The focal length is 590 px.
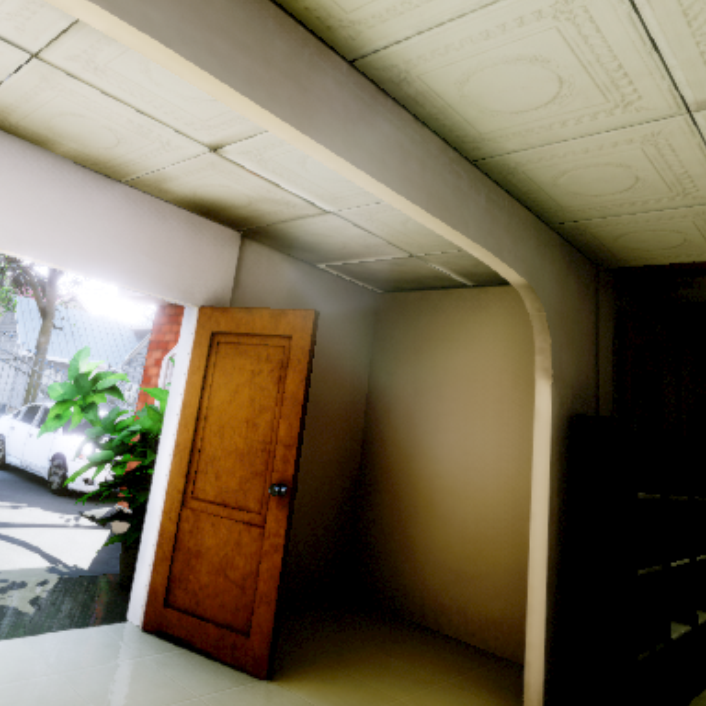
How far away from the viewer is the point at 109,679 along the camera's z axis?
316 cm

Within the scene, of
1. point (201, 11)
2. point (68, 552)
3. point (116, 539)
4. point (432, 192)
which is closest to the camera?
point (201, 11)

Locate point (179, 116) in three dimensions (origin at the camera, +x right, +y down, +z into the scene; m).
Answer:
(-0.86, -1.17, 2.70)

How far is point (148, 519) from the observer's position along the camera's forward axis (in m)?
4.07

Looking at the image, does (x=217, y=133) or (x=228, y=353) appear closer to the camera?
(x=217, y=133)

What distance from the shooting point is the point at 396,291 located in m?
5.77

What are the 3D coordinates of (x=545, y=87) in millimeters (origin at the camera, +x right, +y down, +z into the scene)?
(755, -1061, 2299)

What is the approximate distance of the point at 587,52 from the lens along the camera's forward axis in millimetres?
2071

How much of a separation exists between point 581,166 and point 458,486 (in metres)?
2.91

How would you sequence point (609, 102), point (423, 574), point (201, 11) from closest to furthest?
1. point (201, 11)
2. point (609, 102)
3. point (423, 574)

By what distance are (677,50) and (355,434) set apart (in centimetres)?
419

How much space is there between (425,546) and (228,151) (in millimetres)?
3612

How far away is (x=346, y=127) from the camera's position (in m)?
2.21

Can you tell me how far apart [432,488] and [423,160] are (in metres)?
3.25

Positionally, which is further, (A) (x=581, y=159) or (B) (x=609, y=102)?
(A) (x=581, y=159)

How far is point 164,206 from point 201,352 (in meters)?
1.05

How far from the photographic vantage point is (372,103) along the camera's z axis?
2.33 m

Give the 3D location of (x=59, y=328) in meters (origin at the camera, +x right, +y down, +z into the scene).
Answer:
(-17.28, -1.51, 33.03)

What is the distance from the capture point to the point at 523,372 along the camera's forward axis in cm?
488

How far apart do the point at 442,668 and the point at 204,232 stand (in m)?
3.33

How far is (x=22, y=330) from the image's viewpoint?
102ft

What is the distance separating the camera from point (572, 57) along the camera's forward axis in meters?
2.11

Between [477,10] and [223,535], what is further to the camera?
[223,535]
